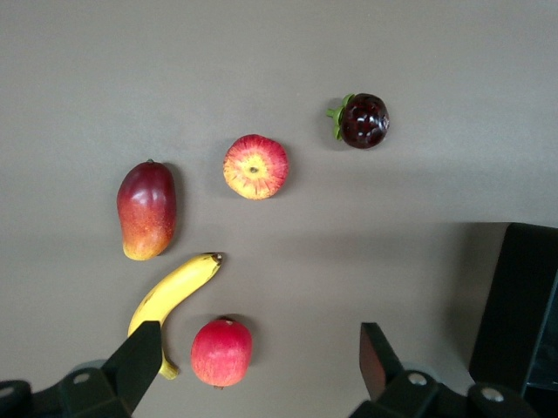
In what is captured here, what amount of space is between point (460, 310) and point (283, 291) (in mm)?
242

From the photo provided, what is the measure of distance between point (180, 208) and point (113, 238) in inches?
3.94

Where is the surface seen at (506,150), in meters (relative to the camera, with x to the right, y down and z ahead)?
(0.283, -0.079, 0.422)

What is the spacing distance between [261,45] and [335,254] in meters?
0.277

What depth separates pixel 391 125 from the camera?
419mm

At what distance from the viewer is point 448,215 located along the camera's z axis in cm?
43.6

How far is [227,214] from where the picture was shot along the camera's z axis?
439mm

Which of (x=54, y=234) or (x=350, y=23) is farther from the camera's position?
(x=54, y=234)

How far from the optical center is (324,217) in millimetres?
438

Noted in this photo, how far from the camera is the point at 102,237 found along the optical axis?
44.6 centimetres

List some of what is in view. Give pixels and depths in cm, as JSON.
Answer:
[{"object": "banana", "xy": [173, 292], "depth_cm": 41.7}]

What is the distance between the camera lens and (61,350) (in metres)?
0.471

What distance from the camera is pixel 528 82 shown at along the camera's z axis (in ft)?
1.344

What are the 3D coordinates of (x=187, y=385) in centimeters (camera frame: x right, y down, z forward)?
(-13.3, 24.6, 47.7)

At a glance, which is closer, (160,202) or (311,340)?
(160,202)

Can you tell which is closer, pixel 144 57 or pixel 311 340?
pixel 144 57

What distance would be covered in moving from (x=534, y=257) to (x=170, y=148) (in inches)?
17.63

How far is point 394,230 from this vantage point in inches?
17.30
